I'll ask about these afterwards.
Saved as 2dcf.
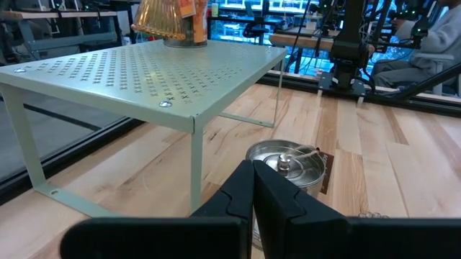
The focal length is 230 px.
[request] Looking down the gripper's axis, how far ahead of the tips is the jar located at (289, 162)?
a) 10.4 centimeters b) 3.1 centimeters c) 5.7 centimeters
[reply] a) 10.4 centimeters
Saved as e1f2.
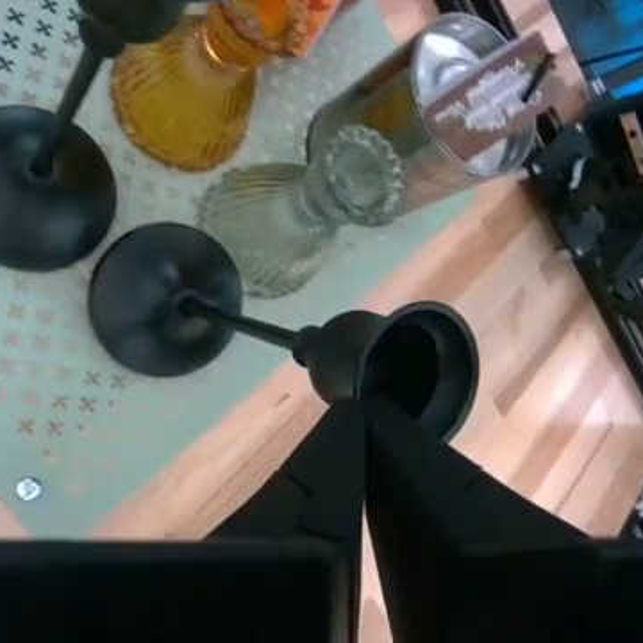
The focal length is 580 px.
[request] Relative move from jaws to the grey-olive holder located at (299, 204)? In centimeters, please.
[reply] 1.6 centimeters left, 2.0 centimeters up and 15.7 centimeters forward.
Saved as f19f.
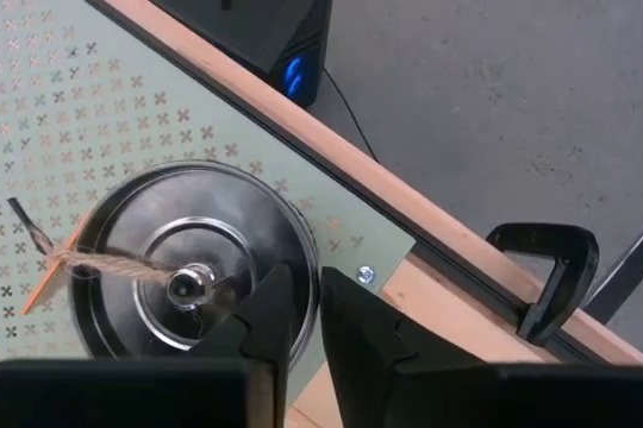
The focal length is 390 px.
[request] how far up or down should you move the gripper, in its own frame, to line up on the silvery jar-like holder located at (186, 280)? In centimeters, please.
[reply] 0.3 centimeters up.
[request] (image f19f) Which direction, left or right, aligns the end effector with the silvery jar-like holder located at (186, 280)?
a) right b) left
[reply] b) left
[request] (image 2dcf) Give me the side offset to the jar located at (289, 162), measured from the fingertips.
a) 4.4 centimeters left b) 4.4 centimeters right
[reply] b) 4.4 centimeters right
